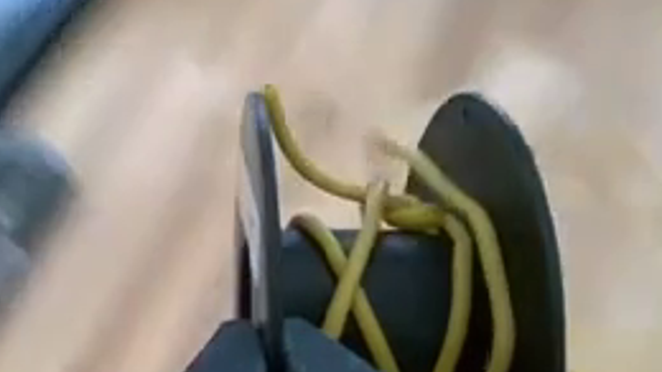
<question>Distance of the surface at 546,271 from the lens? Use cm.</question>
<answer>12.8 cm</answer>
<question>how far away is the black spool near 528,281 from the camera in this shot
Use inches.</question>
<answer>5.1 in</answer>
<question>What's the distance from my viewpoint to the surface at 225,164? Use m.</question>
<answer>0.471 m</answer>
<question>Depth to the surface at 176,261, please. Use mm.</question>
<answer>428 mm</answer>
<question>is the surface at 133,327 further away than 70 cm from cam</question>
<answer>No</answer>
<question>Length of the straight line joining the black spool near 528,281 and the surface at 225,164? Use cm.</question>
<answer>35.4 cm</answer>
